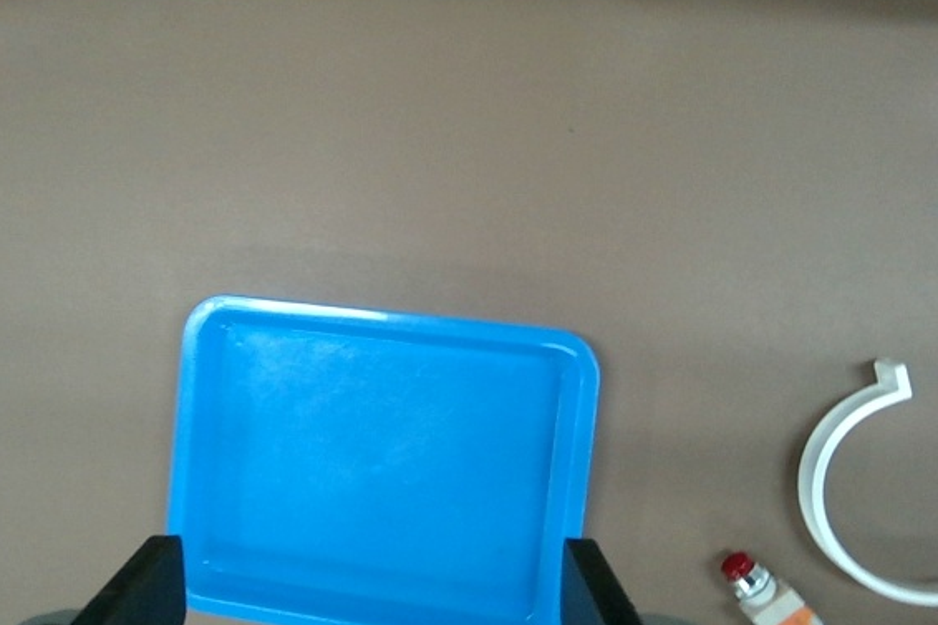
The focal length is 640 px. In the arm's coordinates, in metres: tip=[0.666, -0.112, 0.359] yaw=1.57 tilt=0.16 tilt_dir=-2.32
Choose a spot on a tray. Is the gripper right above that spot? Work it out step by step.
Tray: at (375, 456)
Going straight down, the gripper lands at: (454, 414)
Error right in the picture ≈ -0.067 m
Error up in the picture ≈ -0.034 m
Picture right, in the arm's axes = (cos(yaw), sin(yaw)) = (cos(1.57), sin(1.57)) = (0.001, 1.000)
Picture up, in the arm's axes = (-sin(yaw), cos(yaw)) = (-1.000, 0.001)
Move = error right * picture right + error up * picture up = -0.067 * (0.001, 1.000) + (-0.034) * (-1.000, 0.001) = (0.034, -0.067) m
Target = tip + move = (0.666, -0.112) + (0.034, -0.067) = (0.700, -0.179) m
Length of the move = sqrt(0.034^2 + (-0.067)^2) = 0.075 m
Lined up (within 0.02 m)? 0.075 >= 0.02, so no
